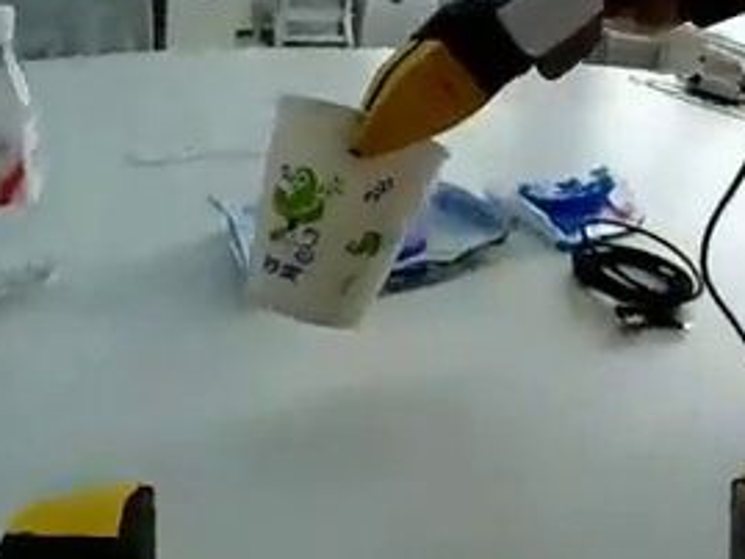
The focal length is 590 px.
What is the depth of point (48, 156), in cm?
48.5
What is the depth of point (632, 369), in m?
0.34
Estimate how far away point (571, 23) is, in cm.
17.6
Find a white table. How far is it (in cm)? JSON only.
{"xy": [455, 488], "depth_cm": 24.0}
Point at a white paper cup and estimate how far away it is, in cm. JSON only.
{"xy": [339, 220], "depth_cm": 21.3}
